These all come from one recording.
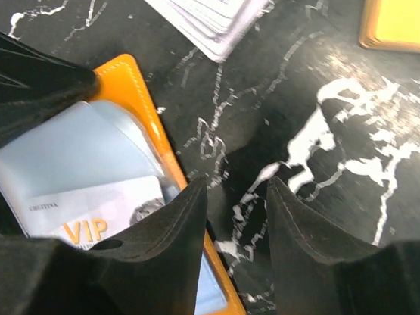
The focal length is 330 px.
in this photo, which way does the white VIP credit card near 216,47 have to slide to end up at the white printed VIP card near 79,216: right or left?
left
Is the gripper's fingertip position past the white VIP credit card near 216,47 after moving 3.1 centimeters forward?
No
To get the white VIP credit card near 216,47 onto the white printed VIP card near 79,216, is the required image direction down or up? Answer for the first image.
down
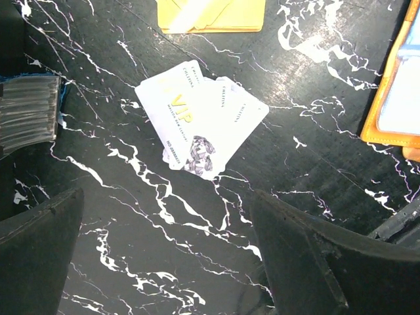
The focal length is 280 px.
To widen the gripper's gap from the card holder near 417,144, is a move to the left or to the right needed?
left
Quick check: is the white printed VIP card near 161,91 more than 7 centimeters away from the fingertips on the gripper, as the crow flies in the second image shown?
Yes
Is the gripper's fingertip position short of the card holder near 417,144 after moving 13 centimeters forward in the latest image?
No
